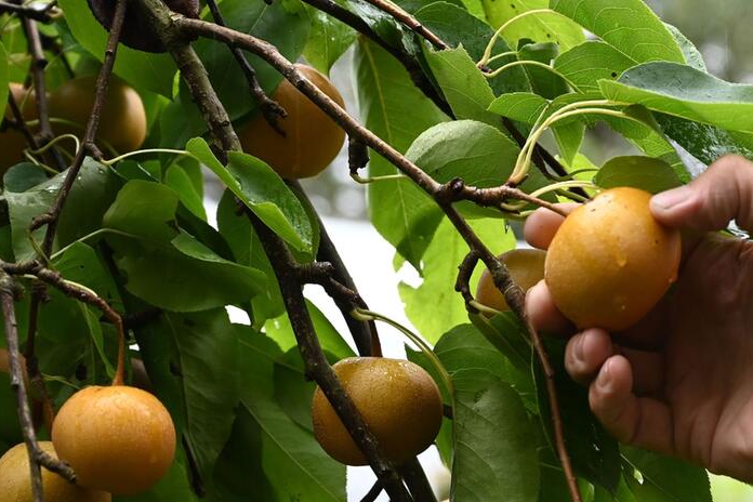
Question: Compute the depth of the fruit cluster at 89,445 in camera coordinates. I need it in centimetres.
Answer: 79.0 centimetres

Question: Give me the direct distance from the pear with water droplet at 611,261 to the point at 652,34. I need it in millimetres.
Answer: 202 millimetres

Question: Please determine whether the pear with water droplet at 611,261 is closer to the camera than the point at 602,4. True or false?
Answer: true

